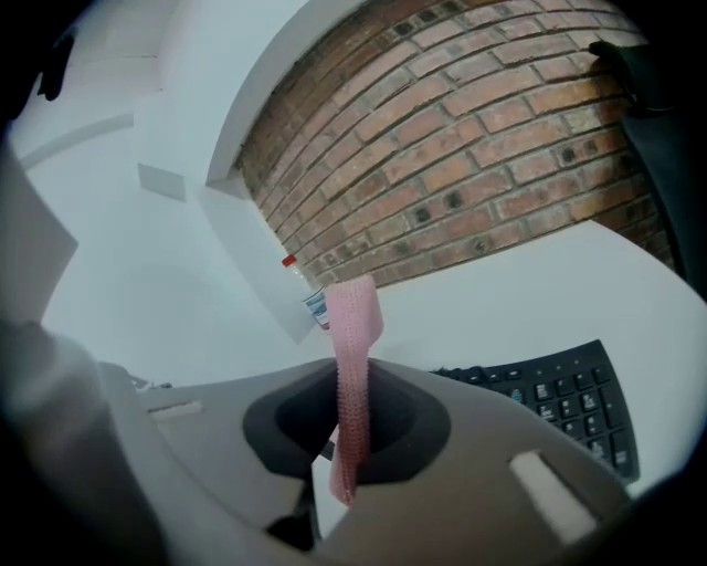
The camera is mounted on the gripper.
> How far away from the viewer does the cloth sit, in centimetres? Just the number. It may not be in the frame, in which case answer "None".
8.1
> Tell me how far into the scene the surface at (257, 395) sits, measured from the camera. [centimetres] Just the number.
5.0
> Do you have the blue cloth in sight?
nope
